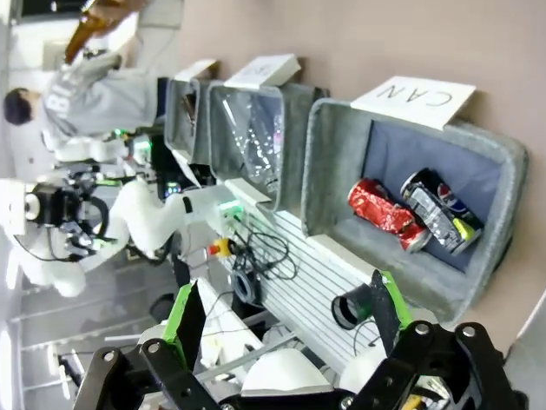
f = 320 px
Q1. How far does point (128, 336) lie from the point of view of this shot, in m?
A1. About 3.086 m.

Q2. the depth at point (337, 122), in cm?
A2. About 46.3 cm.

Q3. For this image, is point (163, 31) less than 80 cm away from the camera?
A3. Nope.

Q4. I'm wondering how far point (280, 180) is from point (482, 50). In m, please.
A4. About 0.372 m.

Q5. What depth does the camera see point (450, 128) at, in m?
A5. About 0.272 m.

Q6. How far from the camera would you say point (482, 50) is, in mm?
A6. About 300 mm.

